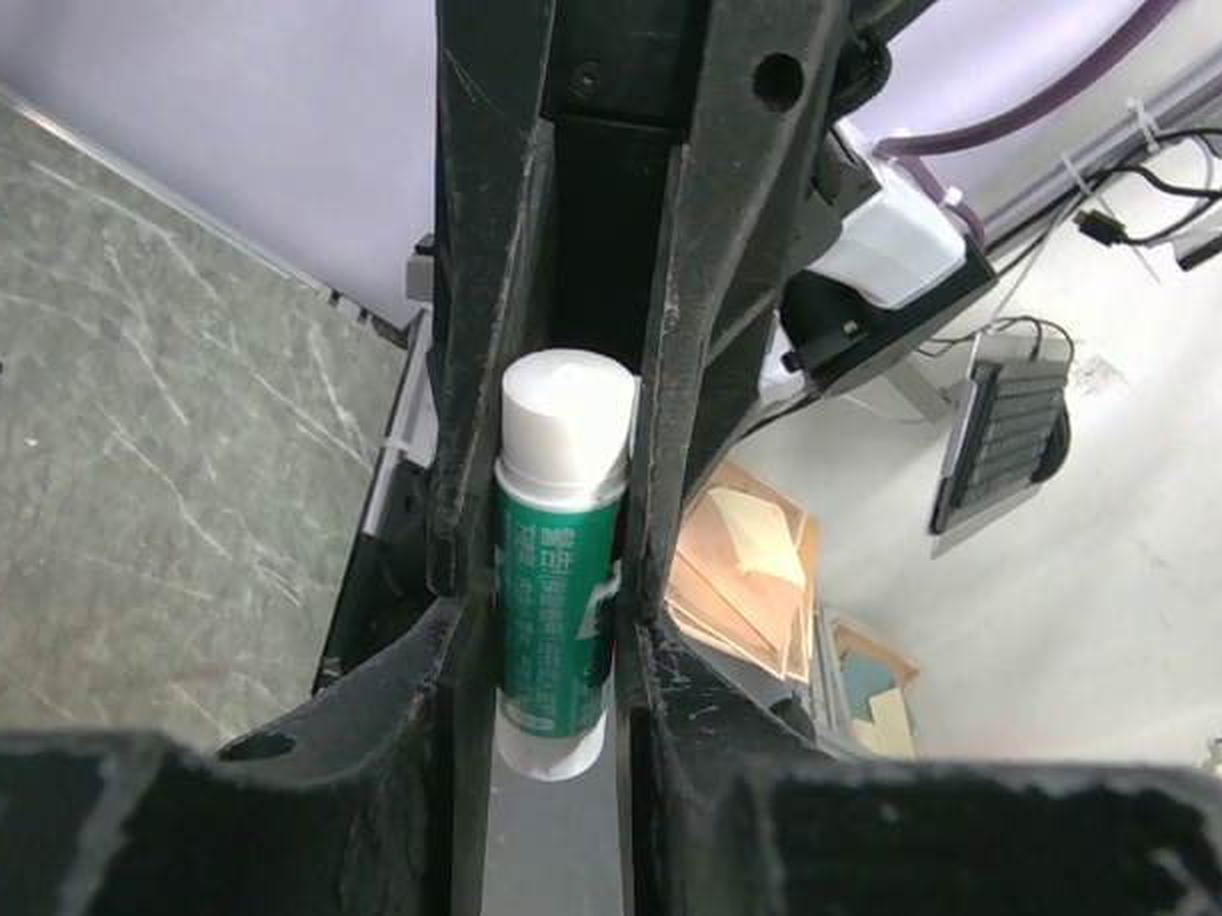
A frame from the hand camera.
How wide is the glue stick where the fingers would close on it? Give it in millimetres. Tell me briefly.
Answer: 17 mm wide.
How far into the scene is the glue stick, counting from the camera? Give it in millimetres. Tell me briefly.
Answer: Around 112 mm.
